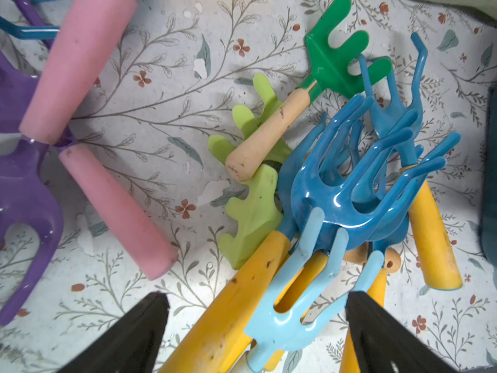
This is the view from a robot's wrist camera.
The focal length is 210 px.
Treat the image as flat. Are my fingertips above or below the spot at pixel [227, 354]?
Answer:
Above
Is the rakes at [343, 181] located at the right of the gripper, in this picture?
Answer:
Yes
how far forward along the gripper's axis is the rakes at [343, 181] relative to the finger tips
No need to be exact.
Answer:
0.08 m
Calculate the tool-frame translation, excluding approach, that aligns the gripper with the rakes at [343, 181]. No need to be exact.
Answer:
0.06 m right / 0.02 m up
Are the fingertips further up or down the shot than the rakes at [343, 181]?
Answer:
Down
